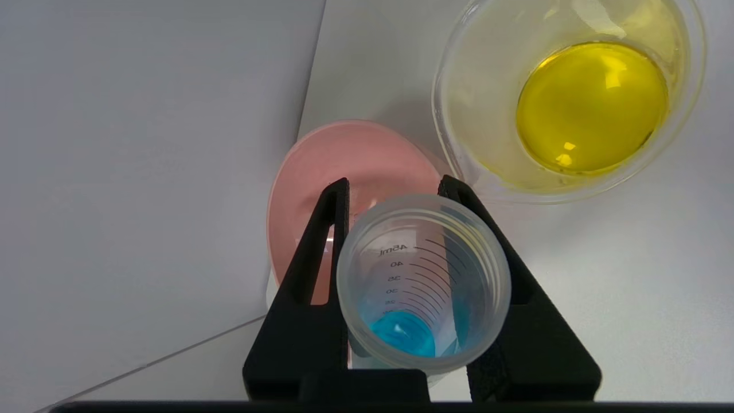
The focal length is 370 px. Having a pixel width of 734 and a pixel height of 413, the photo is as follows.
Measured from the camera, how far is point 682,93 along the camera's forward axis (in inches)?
7.40

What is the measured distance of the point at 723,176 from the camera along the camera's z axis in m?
0.182

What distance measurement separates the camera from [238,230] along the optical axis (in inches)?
13.38

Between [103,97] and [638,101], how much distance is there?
300 millimetres

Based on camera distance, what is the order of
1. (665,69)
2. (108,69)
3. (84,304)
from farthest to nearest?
1. (84,304)
2. (108,69)
3. (665,69)

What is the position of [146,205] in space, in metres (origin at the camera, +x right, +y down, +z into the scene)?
(-0.155, 0.001, 0.262)

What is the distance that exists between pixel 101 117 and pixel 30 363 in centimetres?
17.2

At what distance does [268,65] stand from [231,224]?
0.141 meters

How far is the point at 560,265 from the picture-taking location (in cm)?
23.2

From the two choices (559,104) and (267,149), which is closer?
(559,104)

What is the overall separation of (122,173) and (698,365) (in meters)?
0.354

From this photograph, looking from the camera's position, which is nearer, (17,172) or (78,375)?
(17,172)

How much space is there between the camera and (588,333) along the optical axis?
0.739ft

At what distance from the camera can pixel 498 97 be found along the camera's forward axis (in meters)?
0.237

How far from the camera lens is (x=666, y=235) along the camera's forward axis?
197 millimetres

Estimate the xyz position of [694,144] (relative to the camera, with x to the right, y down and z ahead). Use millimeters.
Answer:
(169, -30, 187)

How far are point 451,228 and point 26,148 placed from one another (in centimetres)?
23.5

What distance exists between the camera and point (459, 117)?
0.255 meters

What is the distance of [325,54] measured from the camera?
32.0 cm

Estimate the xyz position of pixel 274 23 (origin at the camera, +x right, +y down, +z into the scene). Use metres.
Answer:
(-0.068, -0.138, 0.282)

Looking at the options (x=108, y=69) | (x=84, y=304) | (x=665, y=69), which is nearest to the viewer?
(x=665, y=69)

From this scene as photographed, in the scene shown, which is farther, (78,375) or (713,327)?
(78,375)

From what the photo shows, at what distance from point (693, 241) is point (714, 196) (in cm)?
2.5
